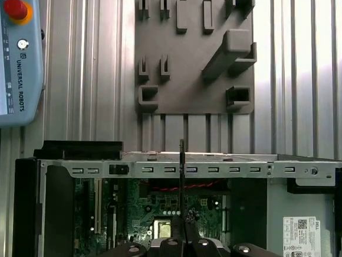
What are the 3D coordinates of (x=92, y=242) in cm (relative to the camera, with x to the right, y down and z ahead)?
(-12.7, 18.4, 37.1)

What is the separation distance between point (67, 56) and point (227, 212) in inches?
15.04

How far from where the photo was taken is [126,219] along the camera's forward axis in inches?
14.31

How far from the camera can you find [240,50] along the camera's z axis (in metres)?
0.273

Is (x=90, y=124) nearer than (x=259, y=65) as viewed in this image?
Yes

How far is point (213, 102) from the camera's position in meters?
0.409

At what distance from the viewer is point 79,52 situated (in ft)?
1.321

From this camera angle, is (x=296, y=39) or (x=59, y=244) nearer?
(x=59, y=244)

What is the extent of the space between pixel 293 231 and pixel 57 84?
404 millimetres

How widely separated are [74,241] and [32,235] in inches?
6.61

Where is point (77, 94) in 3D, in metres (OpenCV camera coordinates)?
(-0.160, -0.059, 0.399)

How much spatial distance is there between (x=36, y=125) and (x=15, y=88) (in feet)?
0.226

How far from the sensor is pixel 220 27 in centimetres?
41.6

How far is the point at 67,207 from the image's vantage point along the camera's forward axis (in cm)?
35.6

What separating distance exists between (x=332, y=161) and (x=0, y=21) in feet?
1.640

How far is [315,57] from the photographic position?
1.420ft

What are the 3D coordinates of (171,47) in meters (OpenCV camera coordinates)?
(0.001, -0.141, 0.409)

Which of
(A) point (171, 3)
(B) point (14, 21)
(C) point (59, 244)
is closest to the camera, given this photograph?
(C) point (59, 244)

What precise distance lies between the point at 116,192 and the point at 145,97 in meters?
0.160

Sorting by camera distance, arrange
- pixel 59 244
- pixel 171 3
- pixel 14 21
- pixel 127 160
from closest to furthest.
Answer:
pixel 127 160
pixel 59 244
pixel 14 21
pixel 171 3

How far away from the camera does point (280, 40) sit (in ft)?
1.410

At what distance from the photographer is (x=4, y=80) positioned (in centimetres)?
35.7

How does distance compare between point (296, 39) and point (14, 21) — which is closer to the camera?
point (14, 21)
